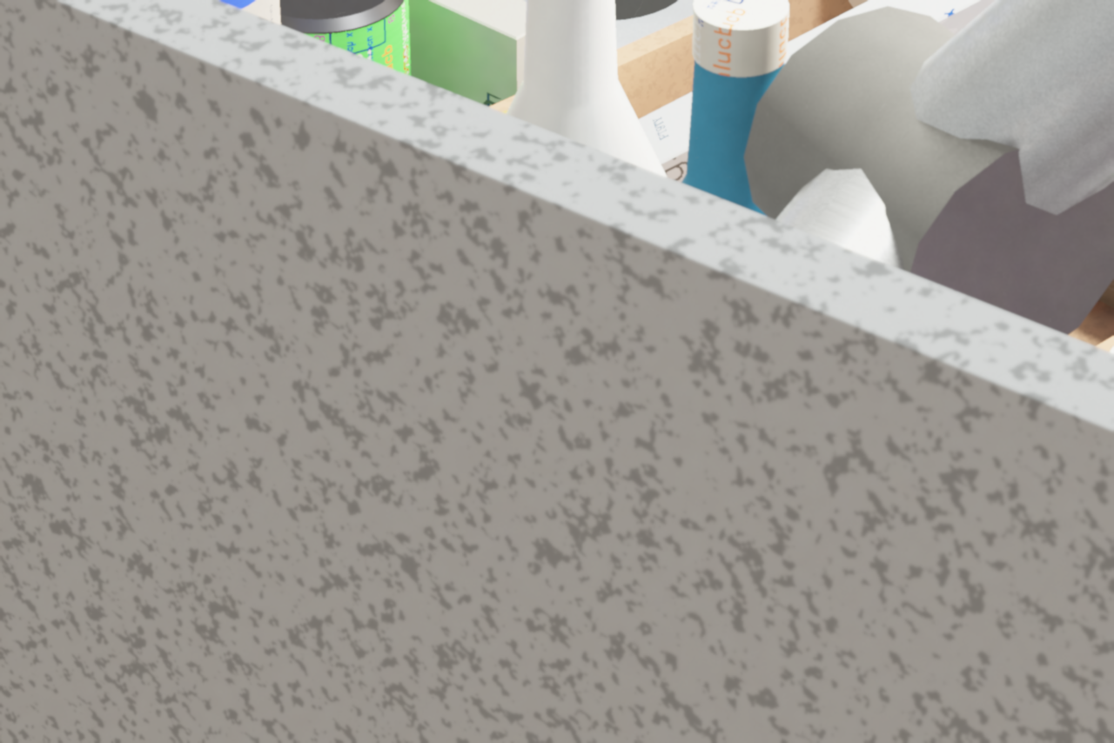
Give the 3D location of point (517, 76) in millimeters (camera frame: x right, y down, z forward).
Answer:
(-17, -129, 1480)

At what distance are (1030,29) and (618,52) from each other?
21.16 inches

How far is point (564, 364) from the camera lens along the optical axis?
0.66 m

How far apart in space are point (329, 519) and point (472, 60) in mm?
786

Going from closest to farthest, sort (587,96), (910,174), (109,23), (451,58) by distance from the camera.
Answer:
1. (109,23)
2. (910,174)
3. (587,96)
4. (451,58)

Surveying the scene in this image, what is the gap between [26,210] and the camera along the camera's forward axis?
74.3 centimetres

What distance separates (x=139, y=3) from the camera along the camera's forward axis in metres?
0.70

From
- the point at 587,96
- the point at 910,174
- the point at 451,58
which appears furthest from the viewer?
the point at 451,58

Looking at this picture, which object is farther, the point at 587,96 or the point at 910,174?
the point at 587,96

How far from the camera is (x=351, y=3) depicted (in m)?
1.44

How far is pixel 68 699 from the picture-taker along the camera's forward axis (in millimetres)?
829

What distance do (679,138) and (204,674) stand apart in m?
0.57

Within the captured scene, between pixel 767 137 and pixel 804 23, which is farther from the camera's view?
pixel 804 23

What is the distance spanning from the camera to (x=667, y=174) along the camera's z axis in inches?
51.75

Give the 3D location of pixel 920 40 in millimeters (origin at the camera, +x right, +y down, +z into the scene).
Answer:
(109, -99, 1014)

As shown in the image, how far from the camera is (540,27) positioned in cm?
112.1

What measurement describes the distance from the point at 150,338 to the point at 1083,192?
344mm

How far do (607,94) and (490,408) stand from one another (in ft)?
1.55

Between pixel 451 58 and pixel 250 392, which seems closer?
pixel 250 392

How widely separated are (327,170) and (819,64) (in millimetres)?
367

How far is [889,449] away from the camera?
24.17 inches

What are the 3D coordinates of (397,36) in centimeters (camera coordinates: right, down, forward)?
(-6.9, -14.4, 145.5)

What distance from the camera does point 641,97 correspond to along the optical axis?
4.883 ft
